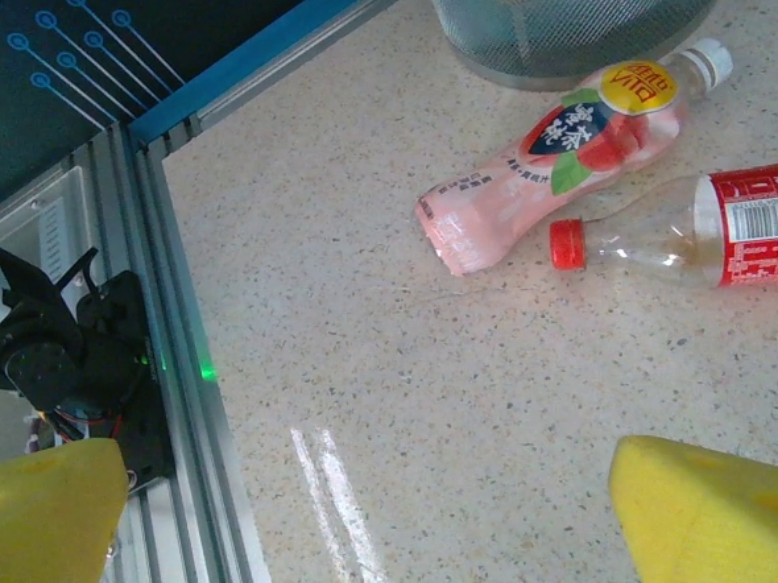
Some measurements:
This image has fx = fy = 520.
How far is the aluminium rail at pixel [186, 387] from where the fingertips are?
Around 36.9 cm to the aluminium rail at pixel [186, 387].
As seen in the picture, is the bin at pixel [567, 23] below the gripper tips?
No.
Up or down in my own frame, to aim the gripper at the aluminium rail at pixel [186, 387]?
In the gripper frame, pointing straight at the aluminium rail at pixel [186, 387] requires the gripper to move down.
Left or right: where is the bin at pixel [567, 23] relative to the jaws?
I'd say right.
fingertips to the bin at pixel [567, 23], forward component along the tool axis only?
Looks like 29.5 cm.
